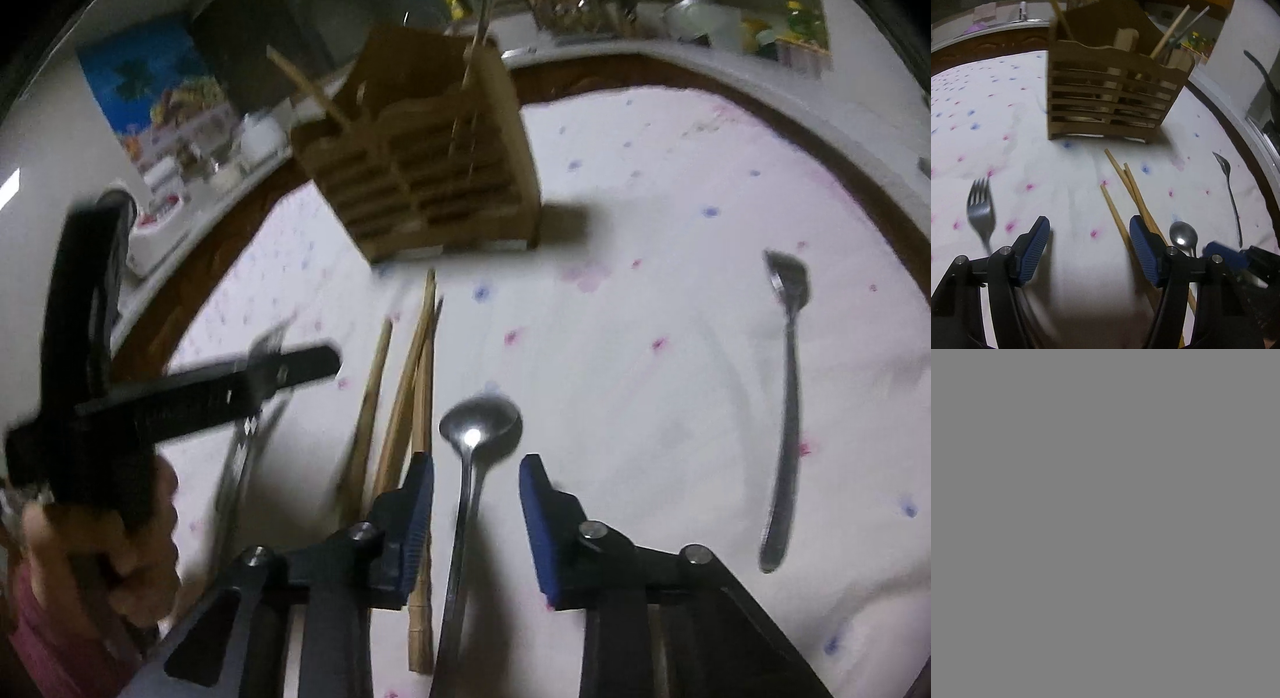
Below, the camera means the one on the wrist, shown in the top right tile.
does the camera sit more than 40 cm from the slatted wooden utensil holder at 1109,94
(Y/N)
N

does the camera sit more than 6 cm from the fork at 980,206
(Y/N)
Y

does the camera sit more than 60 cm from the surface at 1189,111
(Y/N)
N

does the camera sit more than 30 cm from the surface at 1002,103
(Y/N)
N

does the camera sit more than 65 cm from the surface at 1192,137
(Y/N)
N

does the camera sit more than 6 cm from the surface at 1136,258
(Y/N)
Y

